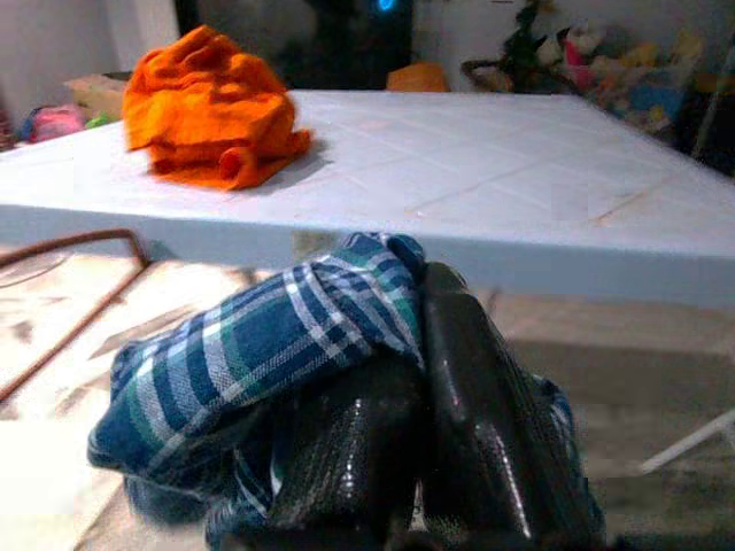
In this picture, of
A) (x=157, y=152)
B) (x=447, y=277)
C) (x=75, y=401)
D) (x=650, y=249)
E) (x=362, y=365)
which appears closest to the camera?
(x=362, y=365)

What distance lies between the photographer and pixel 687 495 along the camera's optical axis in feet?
3.163

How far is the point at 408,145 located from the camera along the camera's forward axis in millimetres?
583

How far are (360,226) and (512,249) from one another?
11.4 centimetres

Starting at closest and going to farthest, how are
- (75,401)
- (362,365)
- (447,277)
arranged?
(362,365) < (447,277) < (75,401)

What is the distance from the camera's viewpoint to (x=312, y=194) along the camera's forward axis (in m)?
0.411

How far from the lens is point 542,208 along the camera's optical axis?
1.304 ft

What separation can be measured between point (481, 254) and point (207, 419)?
29.8 centimetres

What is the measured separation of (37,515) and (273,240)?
99.3 centimetres

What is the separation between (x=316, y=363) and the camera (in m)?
0.063

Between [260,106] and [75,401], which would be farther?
[75,401]

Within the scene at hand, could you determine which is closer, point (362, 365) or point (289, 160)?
point (362, 365)

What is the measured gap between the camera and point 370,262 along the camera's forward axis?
8.1 cm

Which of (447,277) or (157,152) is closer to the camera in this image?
(447,277)

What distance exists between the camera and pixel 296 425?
6.2cm

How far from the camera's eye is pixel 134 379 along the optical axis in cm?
7.0

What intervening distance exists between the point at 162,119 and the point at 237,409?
1.421 ft

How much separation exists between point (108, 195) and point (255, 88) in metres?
0.208

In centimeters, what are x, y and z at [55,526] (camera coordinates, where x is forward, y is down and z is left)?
(92.7, 51.3, 62.5)

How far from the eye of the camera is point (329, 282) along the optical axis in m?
0.069

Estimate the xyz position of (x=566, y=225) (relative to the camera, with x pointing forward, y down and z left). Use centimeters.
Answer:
(36.5, -3.5, -15.7)

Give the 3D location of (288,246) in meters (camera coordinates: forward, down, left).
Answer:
(0.359, -0.018, 0.061)

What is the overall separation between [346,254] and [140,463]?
4.6cm
